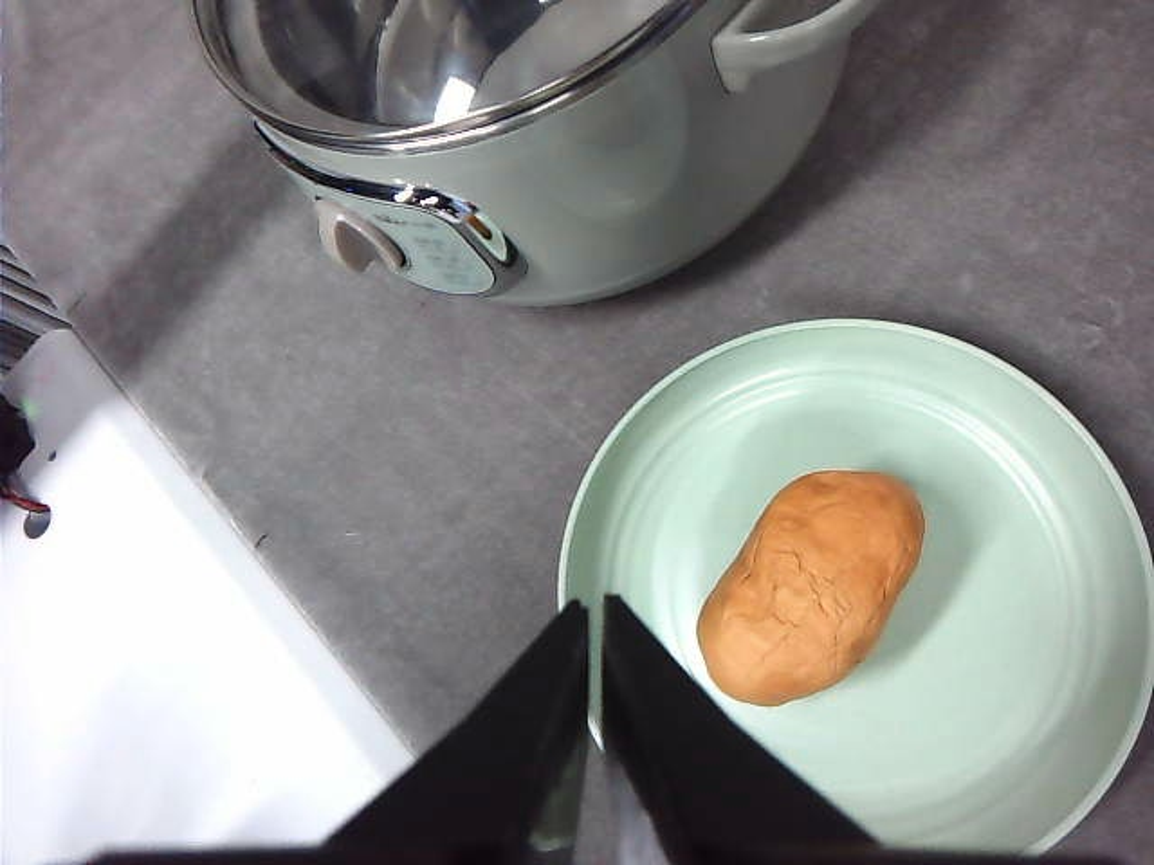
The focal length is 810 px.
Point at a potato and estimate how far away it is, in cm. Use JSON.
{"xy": [796, 613], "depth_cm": 25.8}
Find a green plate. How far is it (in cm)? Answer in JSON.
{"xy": [987, 721], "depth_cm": 27.7}
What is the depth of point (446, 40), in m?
0.40
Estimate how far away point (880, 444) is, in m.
0.31
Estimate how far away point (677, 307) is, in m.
0.36
